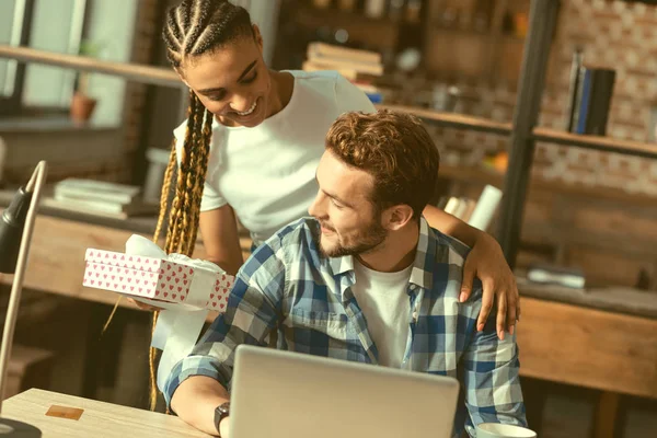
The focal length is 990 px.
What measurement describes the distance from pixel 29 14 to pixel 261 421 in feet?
11.4

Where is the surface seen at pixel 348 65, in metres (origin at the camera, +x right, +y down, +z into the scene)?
(0.07, -0.52, 3.37)

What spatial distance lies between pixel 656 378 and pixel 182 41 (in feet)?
6.32

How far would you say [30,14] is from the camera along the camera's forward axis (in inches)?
169

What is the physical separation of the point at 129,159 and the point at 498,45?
9.33 feet

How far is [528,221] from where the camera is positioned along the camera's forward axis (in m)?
6.26

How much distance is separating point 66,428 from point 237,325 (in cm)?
39

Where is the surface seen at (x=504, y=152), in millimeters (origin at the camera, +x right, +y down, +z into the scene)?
(1168, -440, 6578)

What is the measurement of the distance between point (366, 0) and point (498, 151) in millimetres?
1368

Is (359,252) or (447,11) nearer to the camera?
(359,252)

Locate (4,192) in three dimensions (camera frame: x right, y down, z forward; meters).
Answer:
(-1.11, -0.09, 3.40)

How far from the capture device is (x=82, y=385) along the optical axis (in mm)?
3451

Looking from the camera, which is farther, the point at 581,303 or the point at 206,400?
the point at 581,303

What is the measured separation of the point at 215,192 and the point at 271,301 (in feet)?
1.62

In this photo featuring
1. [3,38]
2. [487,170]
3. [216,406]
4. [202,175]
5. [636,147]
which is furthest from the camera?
[487,170]

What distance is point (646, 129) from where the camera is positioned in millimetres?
6332

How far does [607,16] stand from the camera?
6.42 meters

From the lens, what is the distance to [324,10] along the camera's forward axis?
6.77m

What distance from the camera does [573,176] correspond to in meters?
6.51

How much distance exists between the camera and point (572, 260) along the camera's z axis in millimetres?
6223

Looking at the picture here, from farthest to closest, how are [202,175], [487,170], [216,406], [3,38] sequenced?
[487,170], [3,38], [202,175], [216,406]

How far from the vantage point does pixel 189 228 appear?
2219 millimetres
